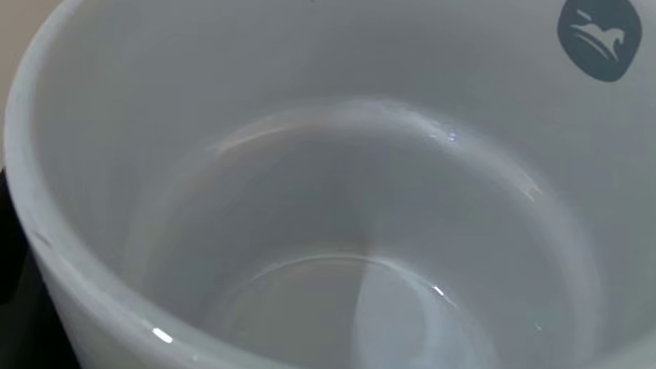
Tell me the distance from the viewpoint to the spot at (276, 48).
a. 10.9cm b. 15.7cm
a.
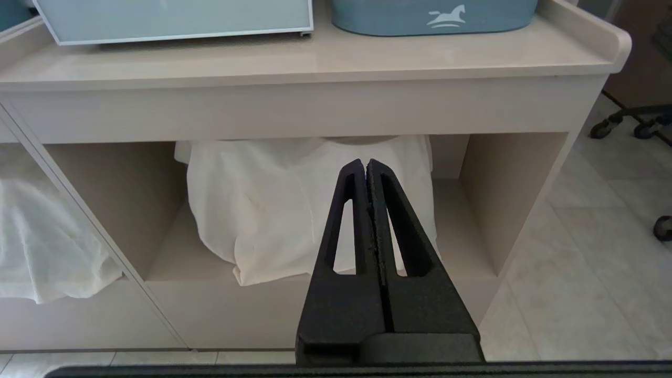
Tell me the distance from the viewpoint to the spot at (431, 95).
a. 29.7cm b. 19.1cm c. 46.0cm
c.
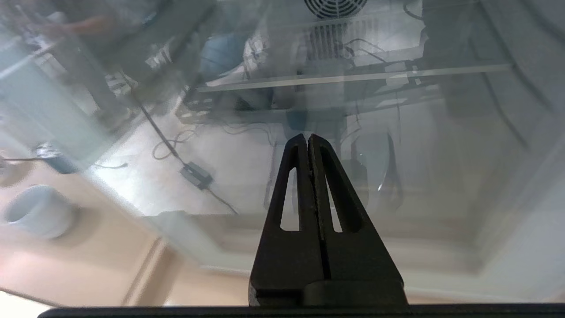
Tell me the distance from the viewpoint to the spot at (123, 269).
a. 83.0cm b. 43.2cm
b.
